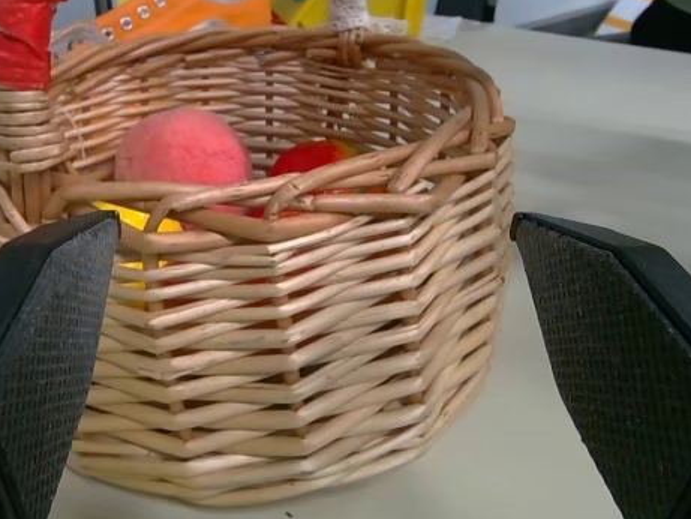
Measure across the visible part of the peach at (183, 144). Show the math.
True size: about 5.7 cm
Edges: (120, 142), (244, 147)
Size in pixels = sqrt((244 - 120)^2 + (147 - 142)^2) = 124 px
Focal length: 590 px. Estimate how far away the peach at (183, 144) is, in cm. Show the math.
Distance = focal length * true size / size in pixels = 590 * 5.7 / 124 = 27.1 cm
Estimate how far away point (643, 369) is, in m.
0.068
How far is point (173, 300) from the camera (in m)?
0.138
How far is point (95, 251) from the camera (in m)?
0.090
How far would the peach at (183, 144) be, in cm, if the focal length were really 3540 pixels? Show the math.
Distance = focal length * true size / size in pixels = 3540 * 5.7 / 124 = 162.7 cm
